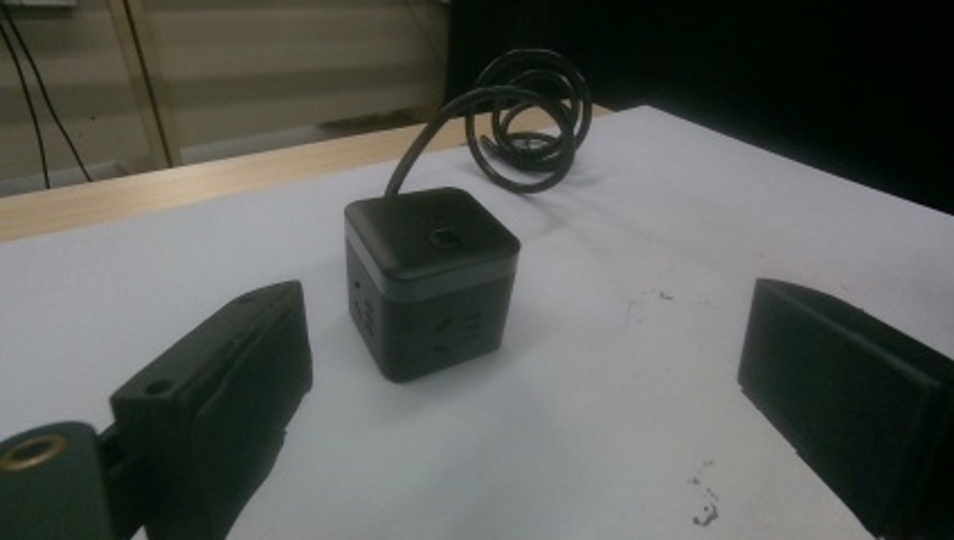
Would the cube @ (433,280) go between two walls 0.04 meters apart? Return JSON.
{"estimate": false}

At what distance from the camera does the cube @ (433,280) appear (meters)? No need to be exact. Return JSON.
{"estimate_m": 0.18}

